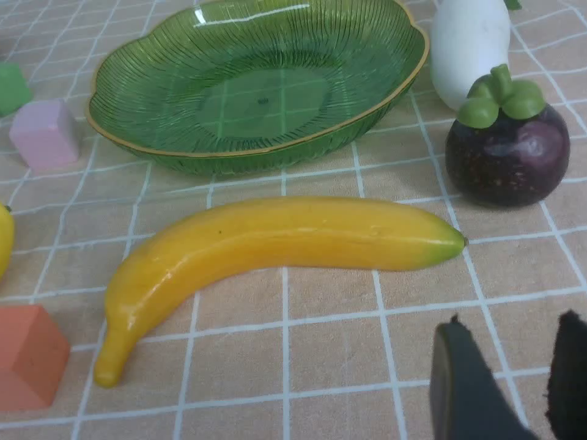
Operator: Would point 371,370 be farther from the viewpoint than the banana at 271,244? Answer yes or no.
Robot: No.
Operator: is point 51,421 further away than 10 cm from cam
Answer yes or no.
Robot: Yes.
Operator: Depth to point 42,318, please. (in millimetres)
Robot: 263 mm.
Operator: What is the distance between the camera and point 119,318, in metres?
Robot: 0.265 m.
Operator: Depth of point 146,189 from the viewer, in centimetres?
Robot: 37.4 cm.
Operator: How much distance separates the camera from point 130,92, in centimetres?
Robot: 43.7 cm.
